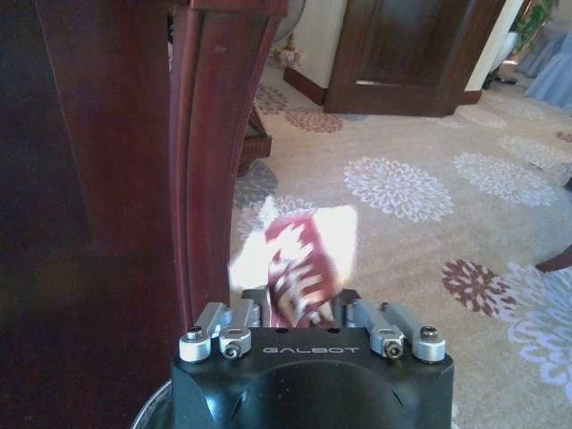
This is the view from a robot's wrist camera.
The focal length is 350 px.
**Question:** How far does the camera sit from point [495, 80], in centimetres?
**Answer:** 300.0 centimetres.

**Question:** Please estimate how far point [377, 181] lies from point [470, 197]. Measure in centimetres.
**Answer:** 38.1 centimetres.

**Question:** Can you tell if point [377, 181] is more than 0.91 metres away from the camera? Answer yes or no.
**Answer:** Yes.

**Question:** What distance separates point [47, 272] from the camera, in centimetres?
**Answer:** 72.5 centimetres.

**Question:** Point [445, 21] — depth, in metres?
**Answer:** 1.758 metres.

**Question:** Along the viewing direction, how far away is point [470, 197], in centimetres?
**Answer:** 139.2 centimetres.

